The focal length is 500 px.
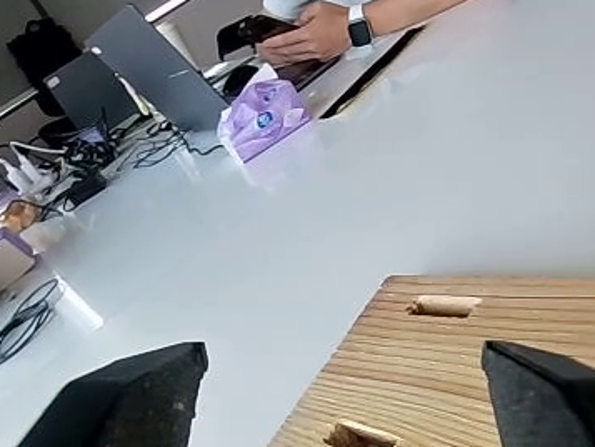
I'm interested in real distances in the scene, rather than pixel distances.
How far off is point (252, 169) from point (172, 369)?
632 millimetres

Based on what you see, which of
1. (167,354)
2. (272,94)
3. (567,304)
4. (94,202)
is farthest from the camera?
(94,202)

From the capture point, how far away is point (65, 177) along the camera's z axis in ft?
3.88

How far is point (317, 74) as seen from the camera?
36.43 inches

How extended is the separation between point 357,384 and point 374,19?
757mm

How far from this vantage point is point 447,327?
0.23 m

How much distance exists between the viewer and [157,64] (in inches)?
36.25

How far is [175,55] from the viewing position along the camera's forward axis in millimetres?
864

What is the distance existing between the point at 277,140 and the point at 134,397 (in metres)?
0.69

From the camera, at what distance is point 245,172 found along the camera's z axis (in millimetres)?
712

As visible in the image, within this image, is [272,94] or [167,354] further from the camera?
[272,94]

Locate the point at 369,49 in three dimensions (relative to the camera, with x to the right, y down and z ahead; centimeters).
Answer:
(12.1, -28.1, 90.3)

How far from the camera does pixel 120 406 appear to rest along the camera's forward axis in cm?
6.6

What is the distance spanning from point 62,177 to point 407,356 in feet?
3.73

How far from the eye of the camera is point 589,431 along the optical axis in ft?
0.19

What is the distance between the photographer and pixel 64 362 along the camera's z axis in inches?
19.99

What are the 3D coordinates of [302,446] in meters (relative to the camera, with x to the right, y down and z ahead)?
(0.002, 0.098, 0.210)

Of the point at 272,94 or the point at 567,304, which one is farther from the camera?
the point at 272,94

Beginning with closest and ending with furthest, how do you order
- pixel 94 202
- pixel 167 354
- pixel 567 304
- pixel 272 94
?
pixel 167 354 < pixel 567 304 < pixel 272 94 < pixel 94 202

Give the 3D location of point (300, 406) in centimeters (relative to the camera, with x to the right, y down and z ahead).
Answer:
(0.1, 8.6, 22.9)

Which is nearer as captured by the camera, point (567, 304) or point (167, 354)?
point (167, 354)

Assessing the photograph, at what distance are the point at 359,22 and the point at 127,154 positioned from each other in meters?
0.65
